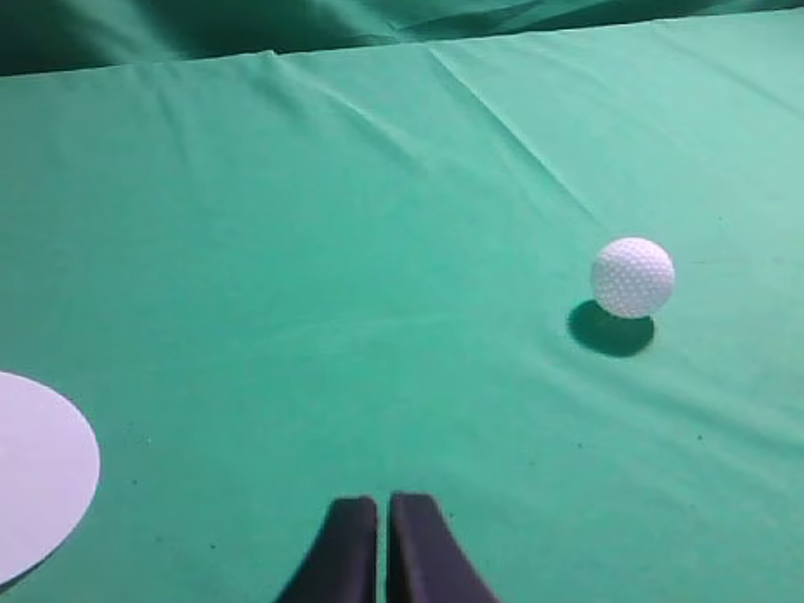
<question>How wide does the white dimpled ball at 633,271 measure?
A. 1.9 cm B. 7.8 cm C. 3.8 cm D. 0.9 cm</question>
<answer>C</answer>
